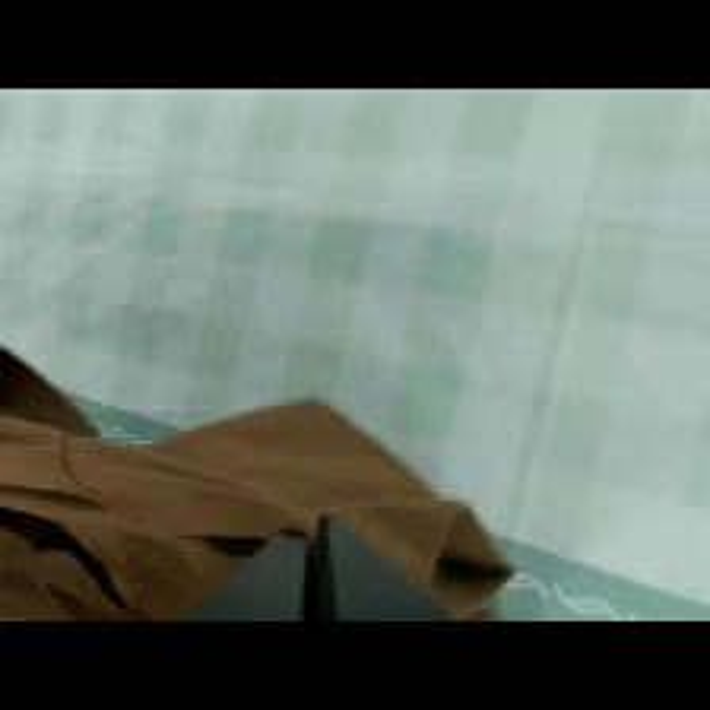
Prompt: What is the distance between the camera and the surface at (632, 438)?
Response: 36 centimetres.

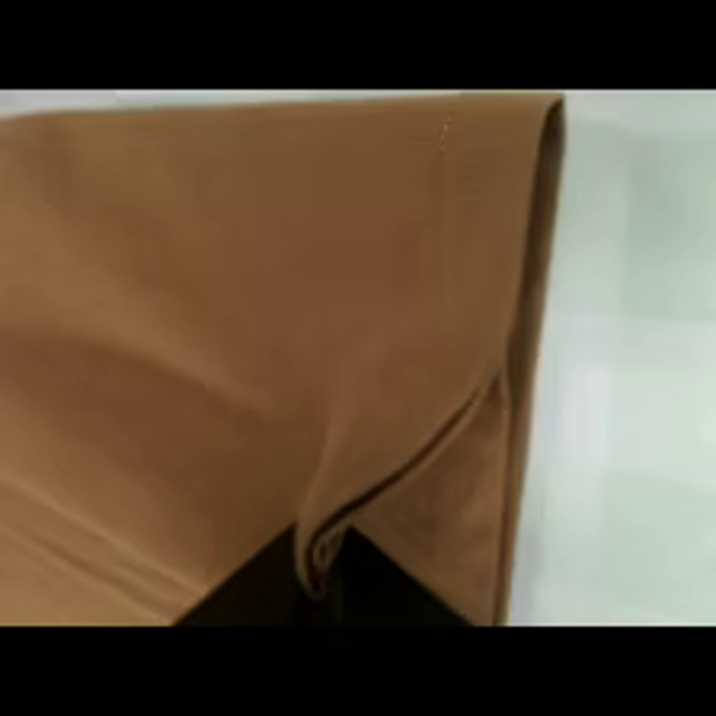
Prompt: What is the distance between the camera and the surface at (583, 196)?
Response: 17 centimetres.

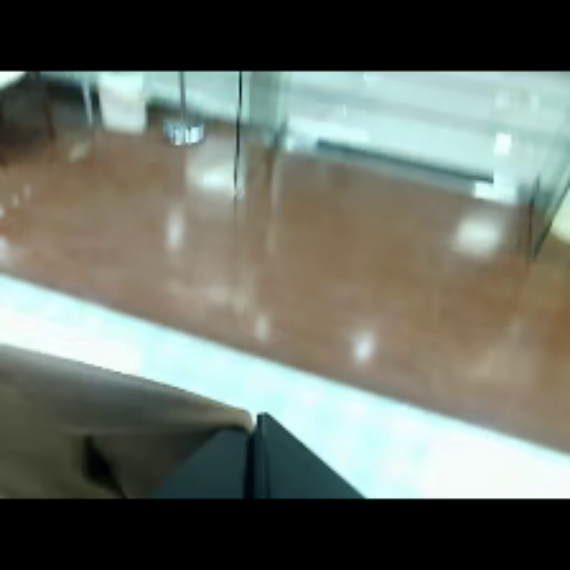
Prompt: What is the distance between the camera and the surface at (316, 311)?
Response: 107 centimetres.

